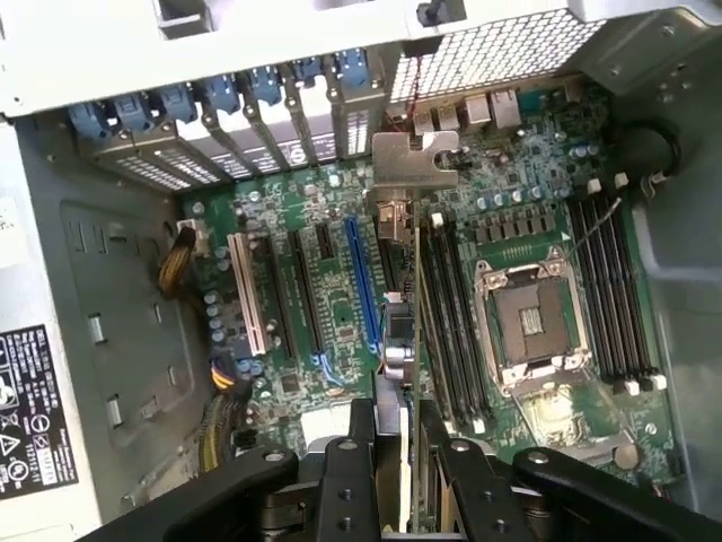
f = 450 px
**Question:** Looking at the CPU socket located at column 527, row 304, how wide is it, in m? Number only.
**Answer:** 0.076

